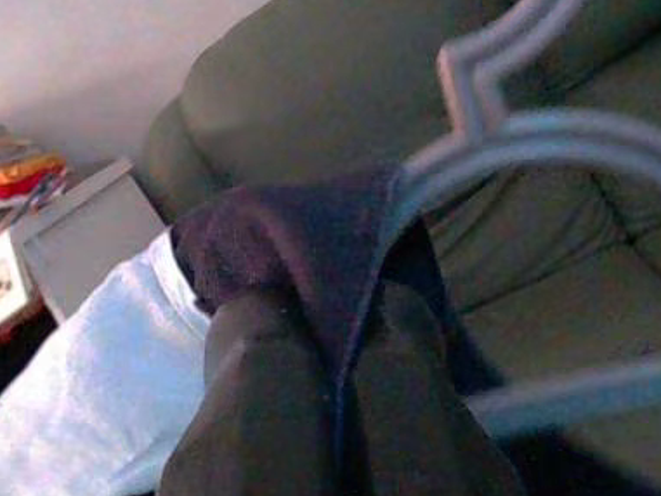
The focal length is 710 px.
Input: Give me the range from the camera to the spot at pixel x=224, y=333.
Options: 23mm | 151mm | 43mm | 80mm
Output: 80mm
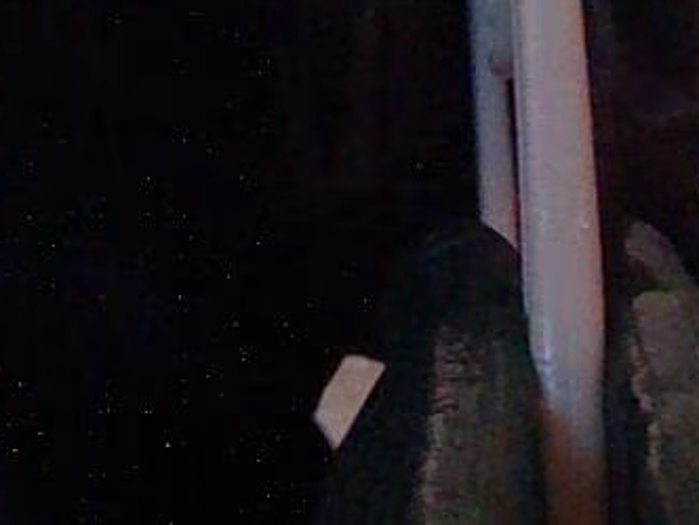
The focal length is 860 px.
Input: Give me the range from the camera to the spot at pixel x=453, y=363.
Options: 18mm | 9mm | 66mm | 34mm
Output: 66mm
